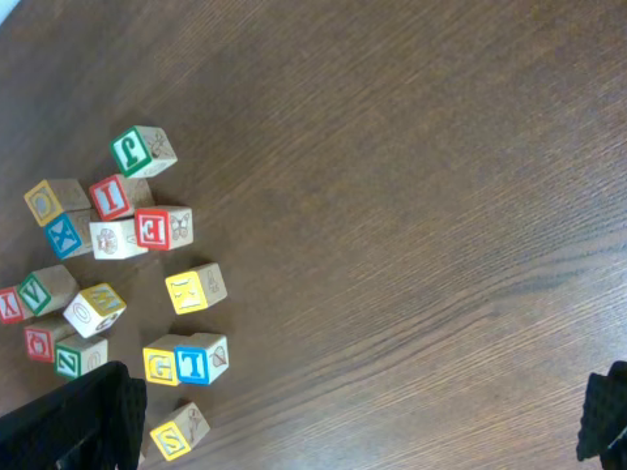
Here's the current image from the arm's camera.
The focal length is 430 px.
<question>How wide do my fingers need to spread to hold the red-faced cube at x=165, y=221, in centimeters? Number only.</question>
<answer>4.2</answer>
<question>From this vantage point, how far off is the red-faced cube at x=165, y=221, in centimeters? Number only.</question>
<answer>32.1</answer>
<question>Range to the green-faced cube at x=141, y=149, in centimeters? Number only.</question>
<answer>31.5</answer>
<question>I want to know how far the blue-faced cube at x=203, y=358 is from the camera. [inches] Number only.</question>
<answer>13.1</answer>
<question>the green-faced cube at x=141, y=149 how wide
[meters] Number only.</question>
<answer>0.042</answer>
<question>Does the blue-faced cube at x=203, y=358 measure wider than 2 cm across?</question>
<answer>Yes.</answer>
